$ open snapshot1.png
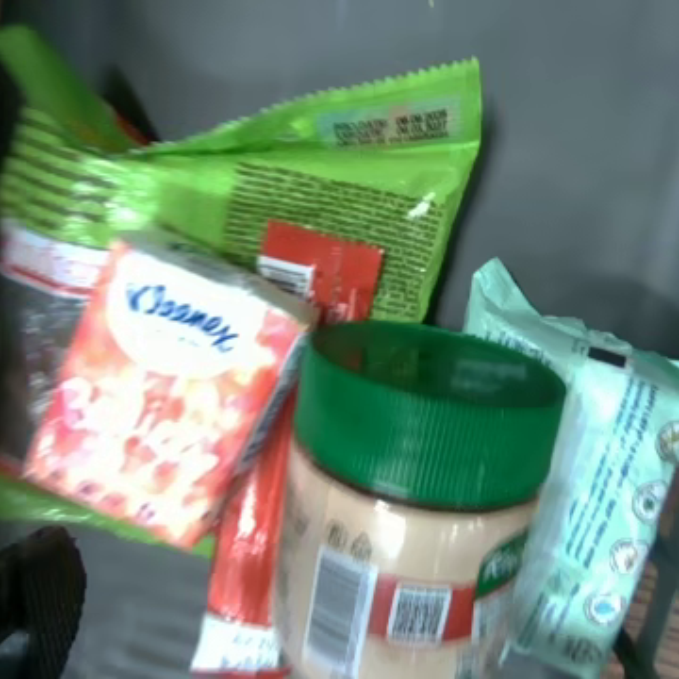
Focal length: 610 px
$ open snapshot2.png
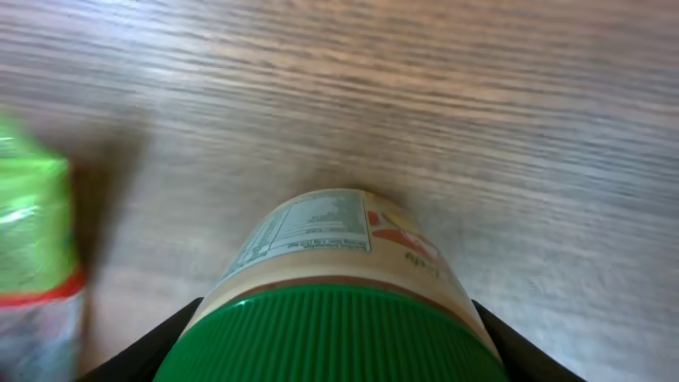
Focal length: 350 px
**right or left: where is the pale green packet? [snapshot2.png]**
left

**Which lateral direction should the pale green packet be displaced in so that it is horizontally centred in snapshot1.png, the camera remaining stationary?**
left

